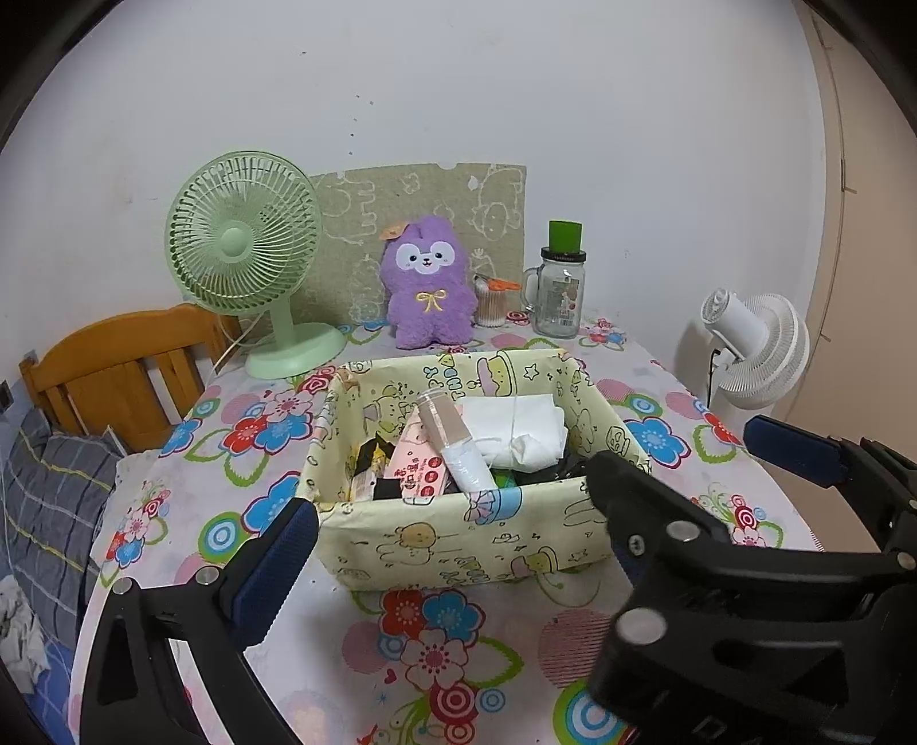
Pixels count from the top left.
For the purple plush toy, the width is 0.120 meters.
Measured in 3D, the distance from the purple plush toy at column 424, row 265 to the fabric box at column 504, row 534 is 0.428 meters.
Comparing the green fan and the fabric box at column 504, row 534, the smaller distance from the camera belongs to the fabric box.
